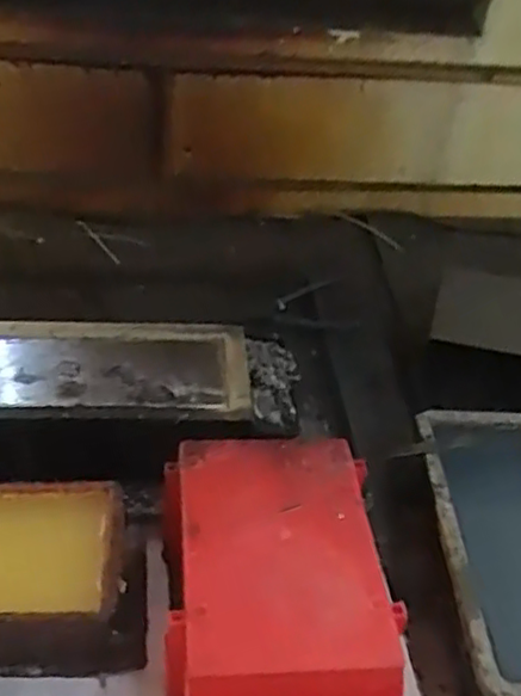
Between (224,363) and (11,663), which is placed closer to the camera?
(11,663)

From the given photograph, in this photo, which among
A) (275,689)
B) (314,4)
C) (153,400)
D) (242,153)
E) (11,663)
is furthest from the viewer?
(242,153)

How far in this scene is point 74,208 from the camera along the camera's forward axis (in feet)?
4.040

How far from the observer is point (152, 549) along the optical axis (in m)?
0.669

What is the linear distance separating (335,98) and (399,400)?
49.0 cm

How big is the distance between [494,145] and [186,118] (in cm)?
44.7

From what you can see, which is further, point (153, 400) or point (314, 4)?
point (314, 4)

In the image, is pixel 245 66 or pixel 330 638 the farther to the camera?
pixel 245 66

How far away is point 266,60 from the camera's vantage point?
112.1 cm

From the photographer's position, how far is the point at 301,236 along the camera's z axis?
1161 mm

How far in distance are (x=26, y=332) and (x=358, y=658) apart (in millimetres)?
480

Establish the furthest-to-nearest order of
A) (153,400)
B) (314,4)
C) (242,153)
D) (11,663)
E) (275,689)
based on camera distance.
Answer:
(242,153) > (314,4) > (153,400) > (11,663) > (275,689)

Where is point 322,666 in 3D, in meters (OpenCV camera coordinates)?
(0.038, 0.194, 0.466)

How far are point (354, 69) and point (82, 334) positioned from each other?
58.2 cm

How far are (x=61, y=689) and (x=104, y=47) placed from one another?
81.5 cm

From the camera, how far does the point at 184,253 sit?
108.3 cm

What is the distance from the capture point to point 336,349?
0.918m

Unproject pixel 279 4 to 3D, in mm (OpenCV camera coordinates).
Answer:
(24, -425, 1075)

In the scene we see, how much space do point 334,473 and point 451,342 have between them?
0.311 metres

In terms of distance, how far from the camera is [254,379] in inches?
29.46

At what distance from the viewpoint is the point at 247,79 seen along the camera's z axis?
114.1cm

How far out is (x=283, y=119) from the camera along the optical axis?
1.170m

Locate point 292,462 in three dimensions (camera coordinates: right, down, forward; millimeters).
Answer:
(25, 89, 613)
